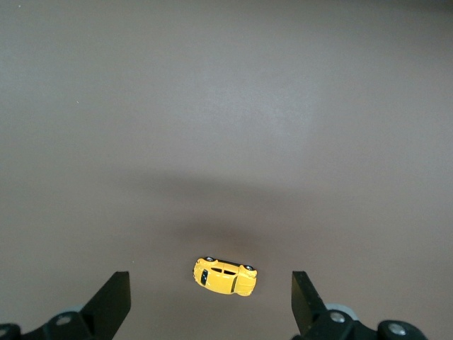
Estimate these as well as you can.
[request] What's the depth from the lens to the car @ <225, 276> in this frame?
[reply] 17.2 in.
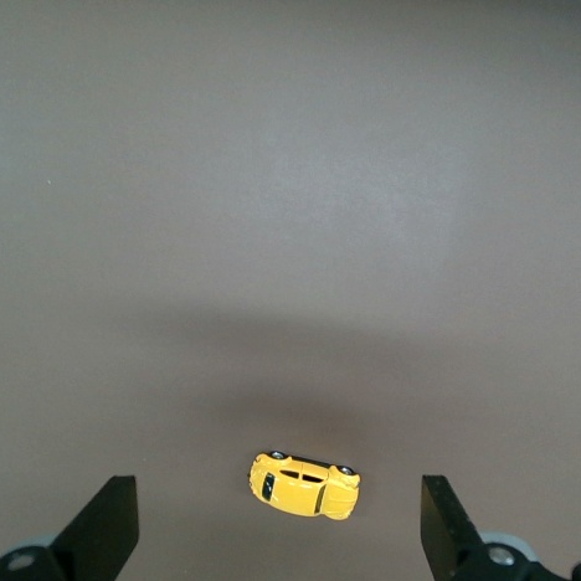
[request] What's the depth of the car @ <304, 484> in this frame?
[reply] 17.3 in.
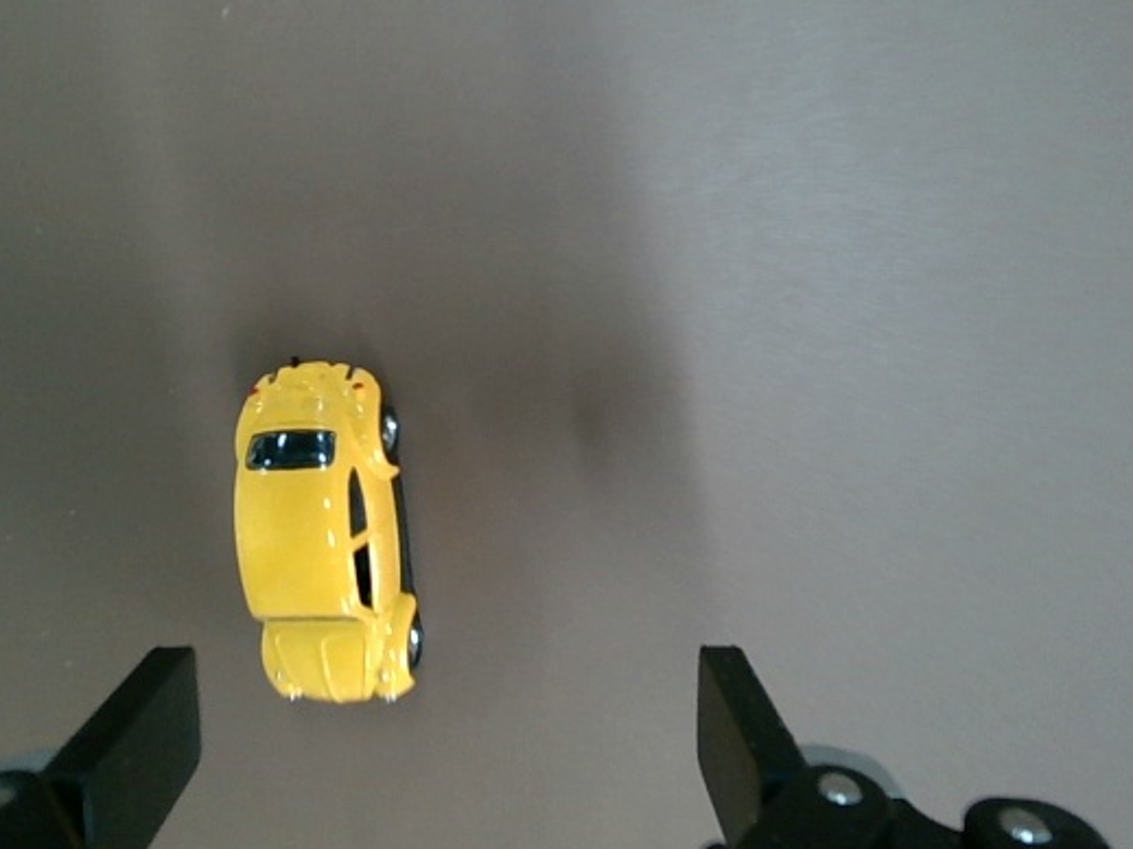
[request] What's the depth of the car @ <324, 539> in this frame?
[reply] 9.1 in.
